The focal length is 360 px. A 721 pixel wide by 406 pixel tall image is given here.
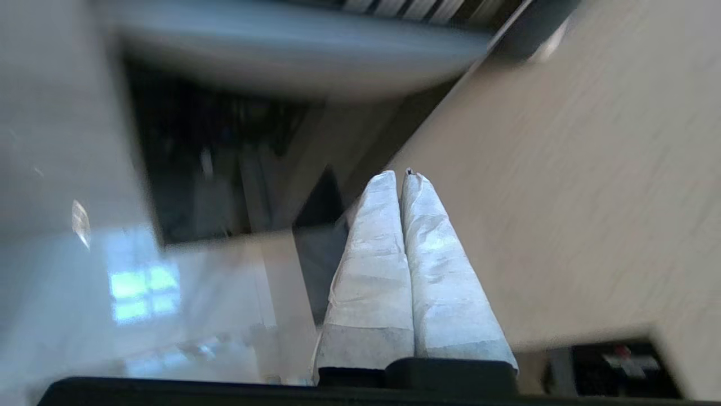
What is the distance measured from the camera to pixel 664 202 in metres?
0.208

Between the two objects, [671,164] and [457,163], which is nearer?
[671,164]

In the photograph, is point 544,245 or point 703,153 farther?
point 544,245

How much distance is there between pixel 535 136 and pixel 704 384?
18.2 cm

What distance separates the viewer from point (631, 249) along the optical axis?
22.7 cm

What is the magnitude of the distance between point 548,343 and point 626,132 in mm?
172

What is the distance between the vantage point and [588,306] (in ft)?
0.840

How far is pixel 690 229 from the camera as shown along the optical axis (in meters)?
0.199

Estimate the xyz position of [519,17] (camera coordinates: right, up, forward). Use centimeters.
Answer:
(11.1, 13.0, 25.2)

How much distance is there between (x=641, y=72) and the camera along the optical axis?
0.685 ft

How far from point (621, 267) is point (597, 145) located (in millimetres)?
81

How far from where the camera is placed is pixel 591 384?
0.271m

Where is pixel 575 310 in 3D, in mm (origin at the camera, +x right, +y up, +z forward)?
(158, -78, 265)

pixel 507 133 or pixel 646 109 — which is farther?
pixel 507 133

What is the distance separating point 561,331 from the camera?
279 millimetres

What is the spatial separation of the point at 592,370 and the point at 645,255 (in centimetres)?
10.4

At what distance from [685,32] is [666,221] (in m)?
0.102

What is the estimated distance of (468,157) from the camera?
0.336m

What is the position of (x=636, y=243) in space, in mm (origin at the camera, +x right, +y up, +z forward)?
(172, -24, 224)

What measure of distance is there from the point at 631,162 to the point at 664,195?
0.026 meters

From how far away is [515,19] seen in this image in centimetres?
24.9
